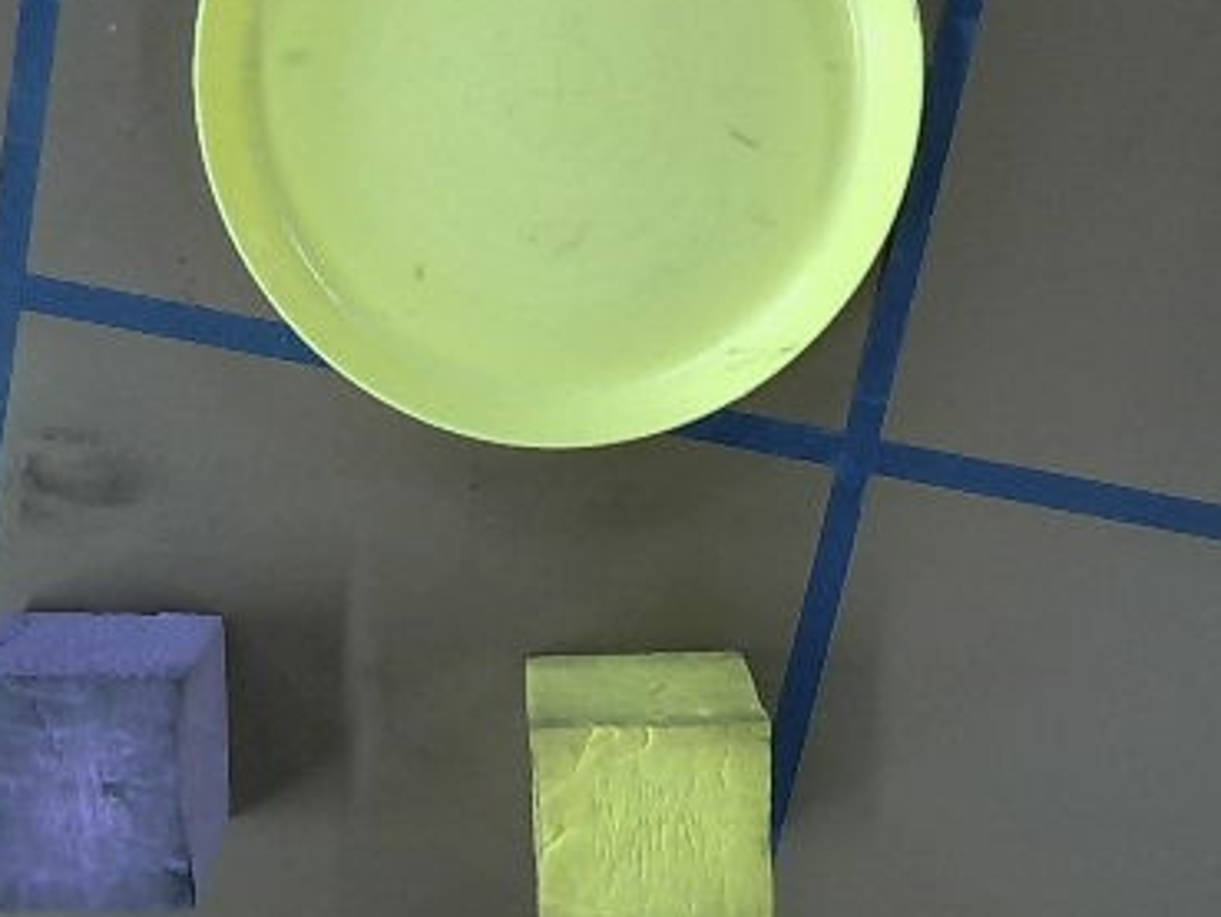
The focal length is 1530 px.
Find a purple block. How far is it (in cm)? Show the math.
Pixel: (94, 723)
Opposite edges: (90, 617), (90, 908)
Size in the image = 908 - 617 = 291 px
Actual size ≈ 7.8 cm
Distance = focal length × actual size / size in the image = 1530 × 7.8 / 291 = 41.0 cm
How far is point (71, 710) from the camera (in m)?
0.38
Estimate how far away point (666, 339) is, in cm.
41.4
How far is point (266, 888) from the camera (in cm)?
44.8
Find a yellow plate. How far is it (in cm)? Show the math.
Pixel: (557, 34)
Opposite edges: (196, 79), (921, 79)
Size in the image = 921 - 196 = 725 px
Actual size ≈ 18.4 cm
Distance = focal length × actual size / size in the image = 1530 × 18.4 / 725 = 38.8 cm
